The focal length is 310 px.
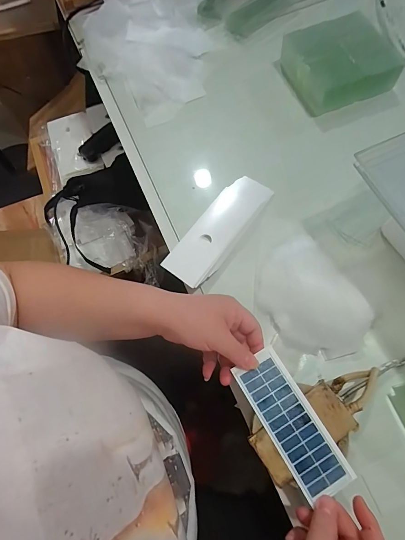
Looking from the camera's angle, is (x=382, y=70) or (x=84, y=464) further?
(x=382, y=70)

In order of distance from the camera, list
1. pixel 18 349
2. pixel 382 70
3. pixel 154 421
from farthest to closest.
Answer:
pixel 382 70 → pixel 154 421 → pixel 18 349

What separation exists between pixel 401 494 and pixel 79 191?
749mm

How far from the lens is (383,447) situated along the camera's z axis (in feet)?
1.14

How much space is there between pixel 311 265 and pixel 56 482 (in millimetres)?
345

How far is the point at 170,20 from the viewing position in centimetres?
55.1

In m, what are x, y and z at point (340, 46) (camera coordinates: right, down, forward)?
(0.209, -0.337, 0.470)

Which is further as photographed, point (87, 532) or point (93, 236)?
point (93, 236)

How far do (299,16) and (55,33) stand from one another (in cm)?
94.3

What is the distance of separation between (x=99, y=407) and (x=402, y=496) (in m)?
0.32

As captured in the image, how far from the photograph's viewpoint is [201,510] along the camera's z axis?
1.540 feet

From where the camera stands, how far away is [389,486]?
0.33m

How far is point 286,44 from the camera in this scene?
0.51m

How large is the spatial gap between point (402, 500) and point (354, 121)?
1.638ft

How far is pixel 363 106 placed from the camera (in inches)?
19.55

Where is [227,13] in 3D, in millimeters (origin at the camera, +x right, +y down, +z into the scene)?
(45, -465, 566)

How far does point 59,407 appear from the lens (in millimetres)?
233

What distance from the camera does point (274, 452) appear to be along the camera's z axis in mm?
314

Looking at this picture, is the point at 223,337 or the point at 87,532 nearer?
the point at 87,532

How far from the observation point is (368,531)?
0.890ft

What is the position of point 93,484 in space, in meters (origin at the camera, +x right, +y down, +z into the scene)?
(-0.077, 0.151, 0.222)

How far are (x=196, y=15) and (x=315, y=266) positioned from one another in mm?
496

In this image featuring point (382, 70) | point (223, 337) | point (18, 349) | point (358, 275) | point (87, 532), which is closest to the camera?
point (87, 532)
